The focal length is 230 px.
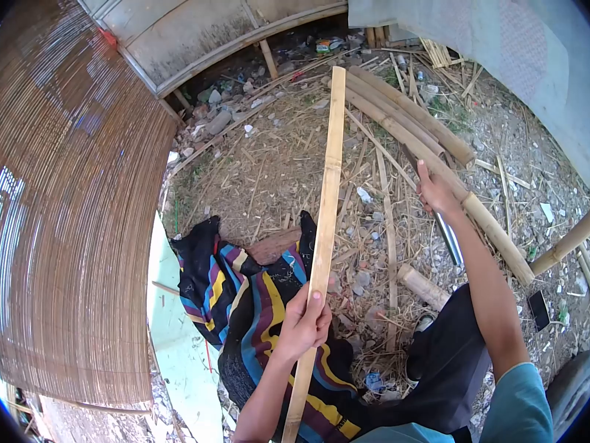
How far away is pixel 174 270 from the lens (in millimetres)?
1166

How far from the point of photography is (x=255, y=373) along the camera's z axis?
0.336 m

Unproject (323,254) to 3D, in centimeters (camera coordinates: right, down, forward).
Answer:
(4.2, 4.9, 32.7)

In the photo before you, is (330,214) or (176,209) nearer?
(330,214)

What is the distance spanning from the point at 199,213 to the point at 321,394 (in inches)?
44.99

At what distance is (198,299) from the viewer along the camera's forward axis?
1001 mm

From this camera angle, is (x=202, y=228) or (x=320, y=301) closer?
(x=320, y=301)

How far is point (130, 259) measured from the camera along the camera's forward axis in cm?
102.5

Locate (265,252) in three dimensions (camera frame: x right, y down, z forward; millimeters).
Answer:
(-125, 134, 957)

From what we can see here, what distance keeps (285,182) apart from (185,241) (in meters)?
0.607

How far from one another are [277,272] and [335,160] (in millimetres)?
642

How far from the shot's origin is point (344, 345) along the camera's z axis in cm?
70.6

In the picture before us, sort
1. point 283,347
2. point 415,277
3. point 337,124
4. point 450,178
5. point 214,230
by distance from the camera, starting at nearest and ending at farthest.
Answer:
point 283,347, point 337,124, point 415,277, point 450,178, point 214,230

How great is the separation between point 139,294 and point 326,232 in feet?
4.141

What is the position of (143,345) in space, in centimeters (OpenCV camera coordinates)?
(-87.9, 73.5, 95.3)

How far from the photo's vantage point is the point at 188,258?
1058 mm

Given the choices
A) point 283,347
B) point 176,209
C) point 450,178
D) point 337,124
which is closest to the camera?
point 283,347

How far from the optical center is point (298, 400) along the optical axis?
11.73 inches

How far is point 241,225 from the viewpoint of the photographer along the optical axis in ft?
3.740

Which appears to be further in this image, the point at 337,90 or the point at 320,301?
the point at 337,90

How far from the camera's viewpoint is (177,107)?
73.78 inches

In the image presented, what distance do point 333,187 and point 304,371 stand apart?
11.63 inches

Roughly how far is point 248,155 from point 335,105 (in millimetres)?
1047
